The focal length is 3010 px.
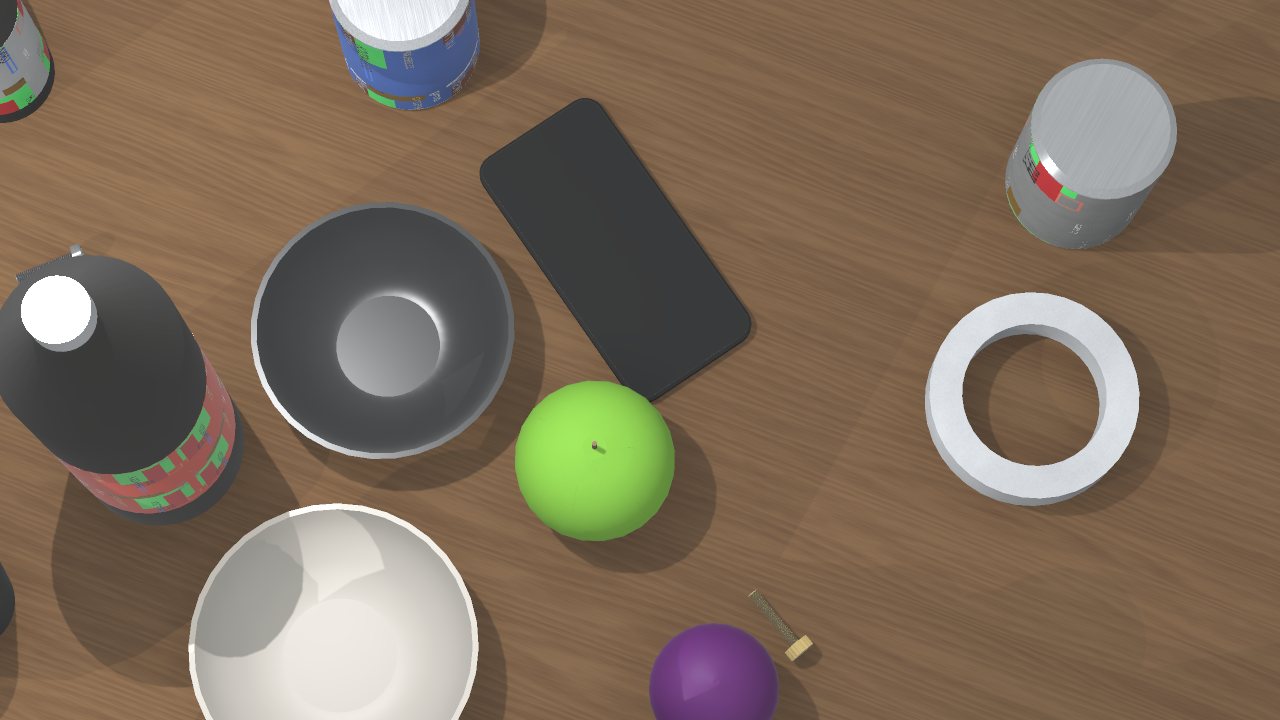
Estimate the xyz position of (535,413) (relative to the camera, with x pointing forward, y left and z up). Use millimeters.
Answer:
(1541, 54, -27)

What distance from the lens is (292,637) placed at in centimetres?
156.7

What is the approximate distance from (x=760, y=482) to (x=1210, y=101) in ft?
1.065

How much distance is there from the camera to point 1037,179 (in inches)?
60.75

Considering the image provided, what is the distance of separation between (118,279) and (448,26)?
26.3cm

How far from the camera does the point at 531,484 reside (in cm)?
153.1

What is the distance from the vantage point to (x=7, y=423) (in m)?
1.594

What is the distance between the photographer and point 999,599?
158.0 cm

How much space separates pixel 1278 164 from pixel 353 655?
563mm

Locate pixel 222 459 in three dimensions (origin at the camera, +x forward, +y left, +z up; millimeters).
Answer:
(1535, 213, -51)

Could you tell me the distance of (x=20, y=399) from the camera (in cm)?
134.7

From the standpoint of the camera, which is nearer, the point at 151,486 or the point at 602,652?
the point at 151,486

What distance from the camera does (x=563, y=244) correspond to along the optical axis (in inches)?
63.36

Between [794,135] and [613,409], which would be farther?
[794,135]

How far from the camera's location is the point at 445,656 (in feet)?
5.096
